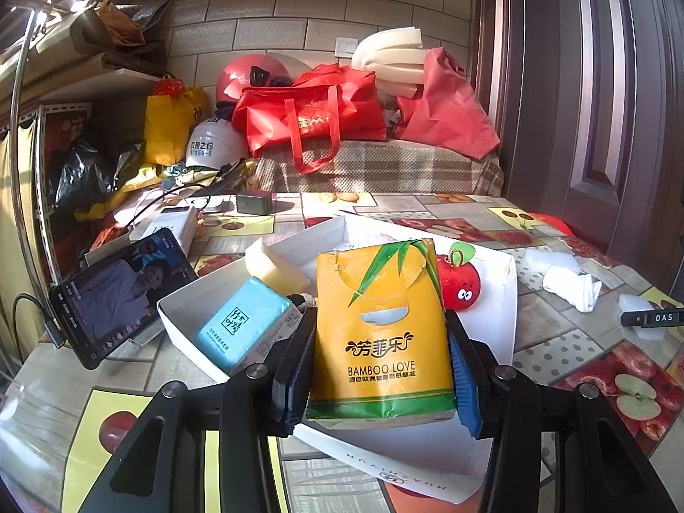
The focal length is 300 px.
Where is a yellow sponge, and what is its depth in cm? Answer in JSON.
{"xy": [275, 263], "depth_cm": 25.2}
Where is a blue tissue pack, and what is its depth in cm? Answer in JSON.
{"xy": [244, 321], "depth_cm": 18.7}
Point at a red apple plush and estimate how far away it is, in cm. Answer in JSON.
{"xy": [460, 285], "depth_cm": 27.8}
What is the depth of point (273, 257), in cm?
25.8
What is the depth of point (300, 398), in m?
0.077
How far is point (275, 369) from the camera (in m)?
0.080
